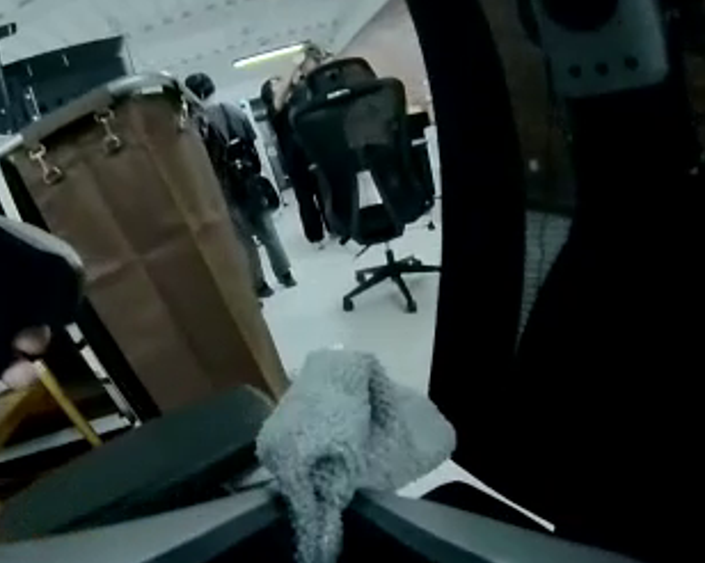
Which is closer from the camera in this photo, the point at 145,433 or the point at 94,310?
the point at 145,433

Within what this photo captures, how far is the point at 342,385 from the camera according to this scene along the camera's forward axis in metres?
0.106

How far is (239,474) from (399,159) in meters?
1.518

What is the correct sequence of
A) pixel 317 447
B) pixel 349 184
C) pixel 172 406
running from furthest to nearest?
pixel 349 184
pixel 172 406
pixel 317 447

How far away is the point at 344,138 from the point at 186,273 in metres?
1.080

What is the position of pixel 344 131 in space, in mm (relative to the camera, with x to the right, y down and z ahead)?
(-29, -637, 1424)

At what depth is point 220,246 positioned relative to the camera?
0.639 metres

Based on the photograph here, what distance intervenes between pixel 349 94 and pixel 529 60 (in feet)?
4.423

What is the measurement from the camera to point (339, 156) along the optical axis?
1.502 metres

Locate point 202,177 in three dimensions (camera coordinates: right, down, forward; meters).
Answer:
(-0.281, -0.202, 0.615)

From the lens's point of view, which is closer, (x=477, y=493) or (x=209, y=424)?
(x=209, y=424)

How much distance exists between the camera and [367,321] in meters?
1.742

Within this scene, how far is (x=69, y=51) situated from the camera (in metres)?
1.028

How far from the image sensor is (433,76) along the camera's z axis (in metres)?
0.203

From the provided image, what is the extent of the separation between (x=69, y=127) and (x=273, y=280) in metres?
2.062

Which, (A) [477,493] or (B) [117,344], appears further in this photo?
(B) [117,344]

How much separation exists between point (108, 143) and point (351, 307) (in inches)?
59.76

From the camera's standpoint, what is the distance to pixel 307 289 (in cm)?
226.3

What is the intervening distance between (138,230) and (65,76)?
115.0 cm

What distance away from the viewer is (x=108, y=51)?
1.143 m

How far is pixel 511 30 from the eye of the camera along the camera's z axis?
0.165 m

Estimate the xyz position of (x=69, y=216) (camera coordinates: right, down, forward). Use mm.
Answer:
(-473, -121, 480)

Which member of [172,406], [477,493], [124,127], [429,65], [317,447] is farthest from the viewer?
[172,406]
